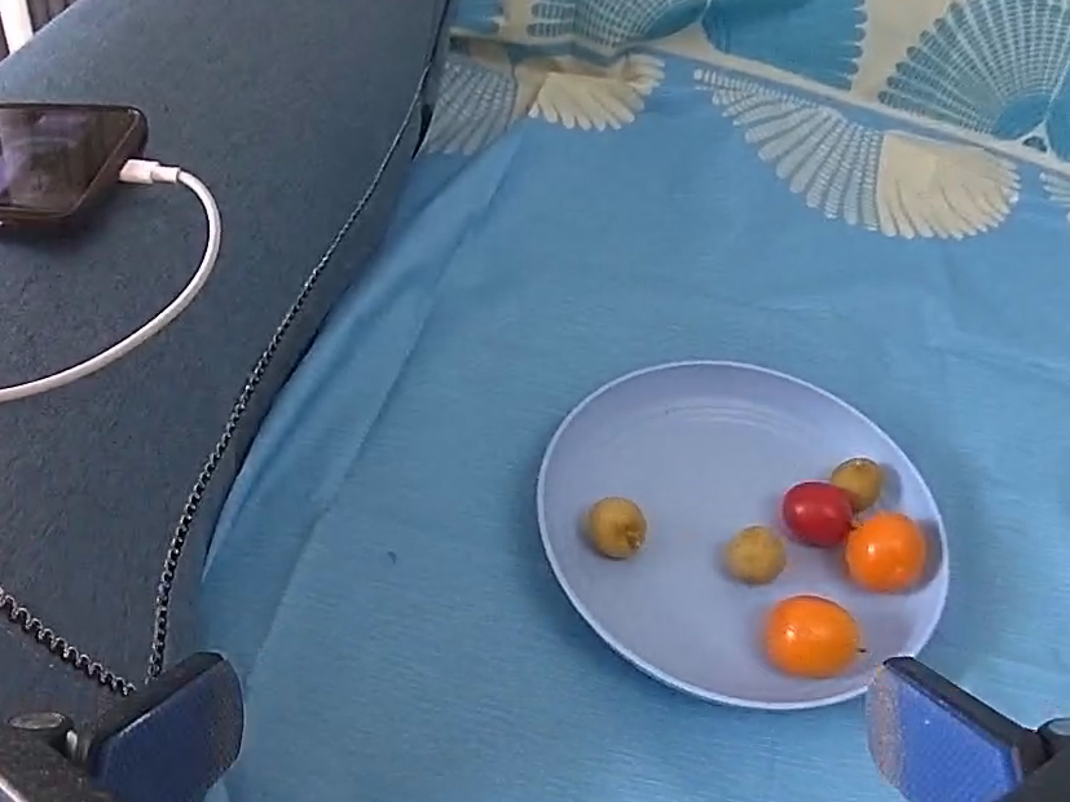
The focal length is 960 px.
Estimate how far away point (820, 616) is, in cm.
39.4
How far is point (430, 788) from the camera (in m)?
0.358
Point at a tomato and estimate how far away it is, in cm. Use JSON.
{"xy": [814, 639], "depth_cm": 39.0}
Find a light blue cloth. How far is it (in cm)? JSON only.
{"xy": [447, 750], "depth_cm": 37.0}
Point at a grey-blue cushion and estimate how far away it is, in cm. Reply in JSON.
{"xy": [274, 38], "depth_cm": 46.1}
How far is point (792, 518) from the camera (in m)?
0.446
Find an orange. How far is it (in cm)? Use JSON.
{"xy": [885, 551], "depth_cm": 42.0}
